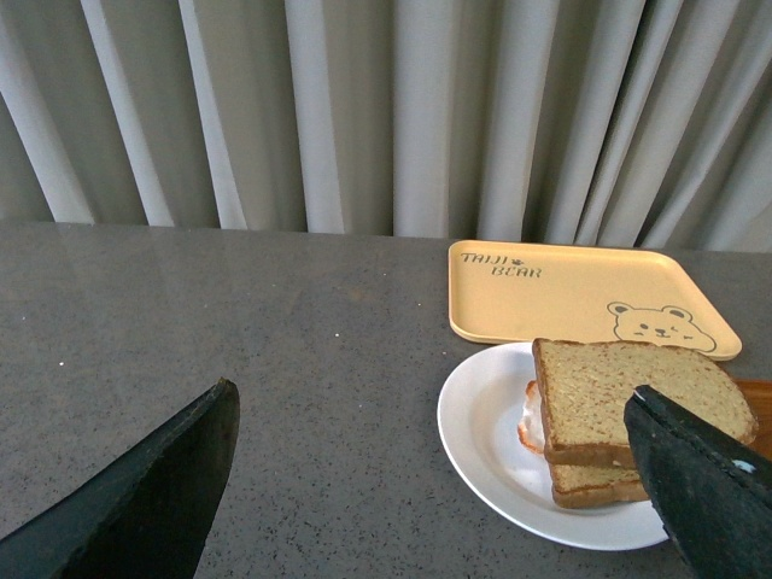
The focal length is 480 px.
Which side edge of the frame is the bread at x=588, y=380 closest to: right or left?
right
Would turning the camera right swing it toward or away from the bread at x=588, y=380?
toward
